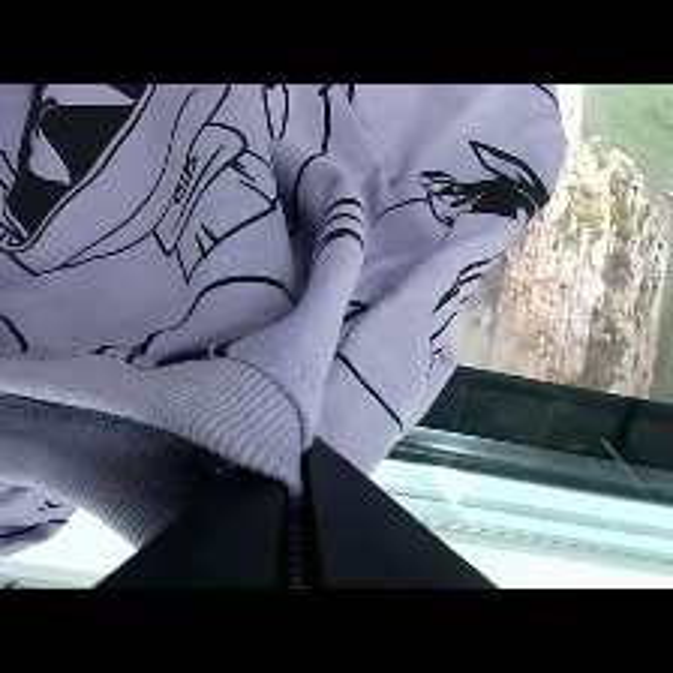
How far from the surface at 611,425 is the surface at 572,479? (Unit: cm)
Just about 3.8 cm.
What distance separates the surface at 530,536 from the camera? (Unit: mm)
About 402 mm from the camera.
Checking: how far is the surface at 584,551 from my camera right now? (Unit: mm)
I'd estimate 405 mm.
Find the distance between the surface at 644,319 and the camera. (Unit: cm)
Depth: 34.9 cm.
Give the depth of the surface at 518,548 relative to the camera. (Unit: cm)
I'd say 40.5 cm.
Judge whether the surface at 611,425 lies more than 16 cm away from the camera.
Yes.
